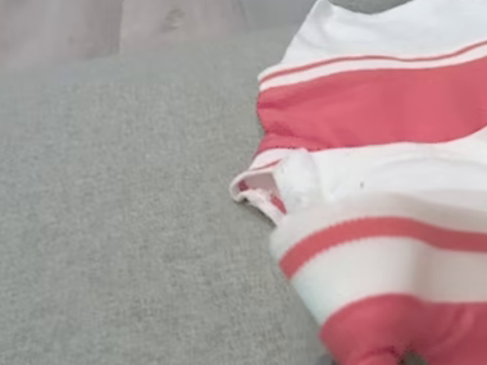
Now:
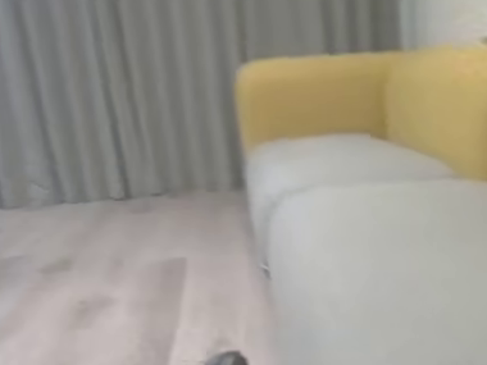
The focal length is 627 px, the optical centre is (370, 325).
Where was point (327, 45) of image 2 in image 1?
out of view
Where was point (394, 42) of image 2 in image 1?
out of view
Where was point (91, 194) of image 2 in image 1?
out of view
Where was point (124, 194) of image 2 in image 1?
out of view
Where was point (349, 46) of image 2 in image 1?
out of view
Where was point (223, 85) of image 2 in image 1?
out of view
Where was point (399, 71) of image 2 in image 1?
out of view
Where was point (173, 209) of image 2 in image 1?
out of view
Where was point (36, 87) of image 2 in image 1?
out of view
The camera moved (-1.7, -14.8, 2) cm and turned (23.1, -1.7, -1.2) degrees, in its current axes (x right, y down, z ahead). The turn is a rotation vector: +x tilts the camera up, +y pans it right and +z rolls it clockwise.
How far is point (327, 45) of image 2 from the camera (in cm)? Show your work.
Same point in image 1: out of view, so can't triangulate
Depth by eye ≈ 345.5 cm
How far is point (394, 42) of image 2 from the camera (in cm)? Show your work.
Same point in image 1: out of view, so can't triangulate
Depth by eye ≈ 353.9 cm
